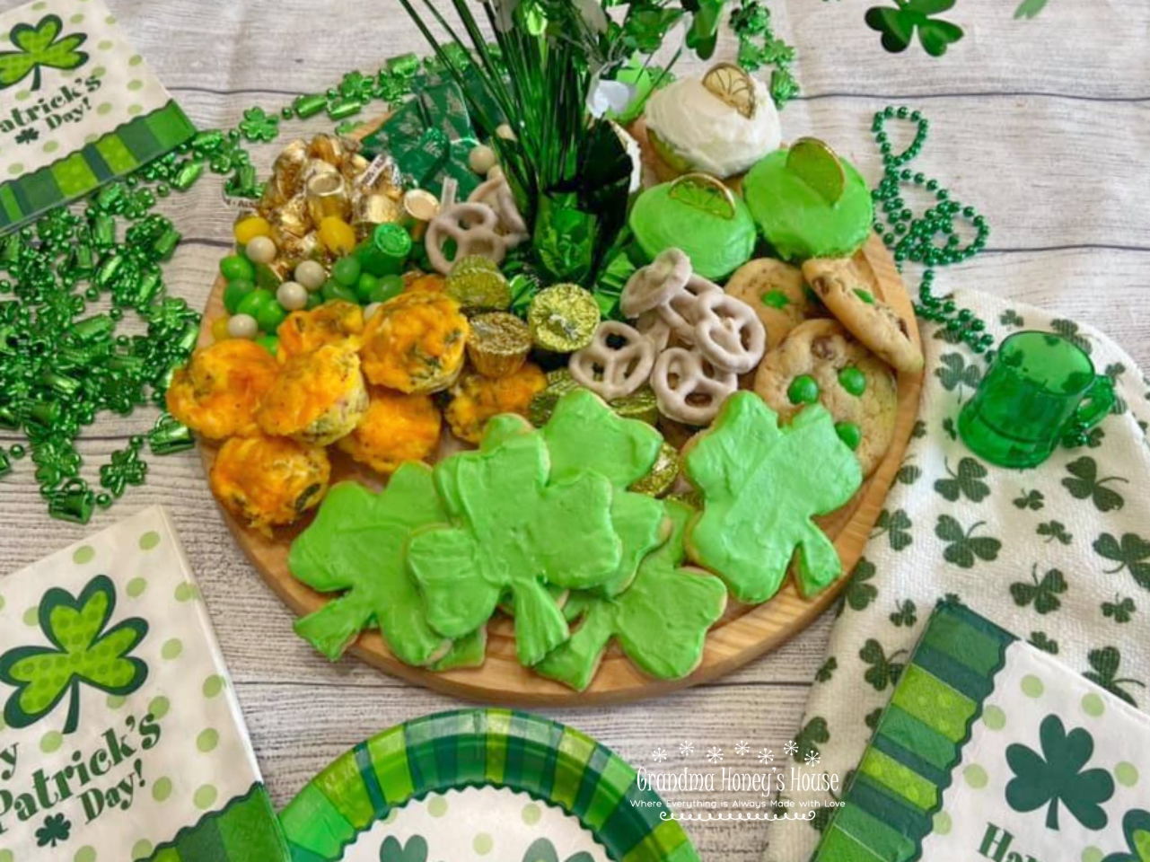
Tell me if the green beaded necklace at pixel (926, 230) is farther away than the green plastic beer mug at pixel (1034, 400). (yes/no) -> yes
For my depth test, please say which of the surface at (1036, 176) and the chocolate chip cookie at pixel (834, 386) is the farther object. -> the surface at (1036, 176)
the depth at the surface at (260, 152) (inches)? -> About 30.4 in from the camera.
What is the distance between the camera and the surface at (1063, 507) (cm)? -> About 62.6 cm.
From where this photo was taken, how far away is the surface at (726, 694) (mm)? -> Roughly 613 mm.
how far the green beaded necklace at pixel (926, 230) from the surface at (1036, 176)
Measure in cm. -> Around 8.0 cm.
